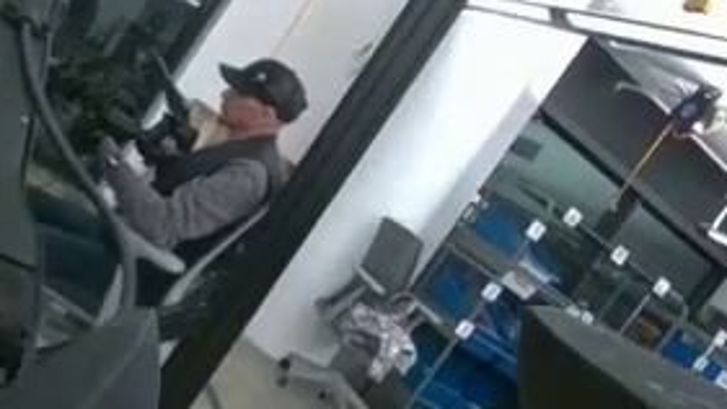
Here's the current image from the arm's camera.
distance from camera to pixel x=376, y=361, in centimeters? ~474.6cm.
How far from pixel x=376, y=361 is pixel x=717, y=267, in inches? ~96.3in.
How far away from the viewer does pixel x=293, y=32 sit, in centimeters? ~486.7cm.
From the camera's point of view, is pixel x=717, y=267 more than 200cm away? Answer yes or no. Yes.
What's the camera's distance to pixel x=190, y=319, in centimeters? ~74.5cm.
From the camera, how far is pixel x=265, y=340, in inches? ~188.5in.
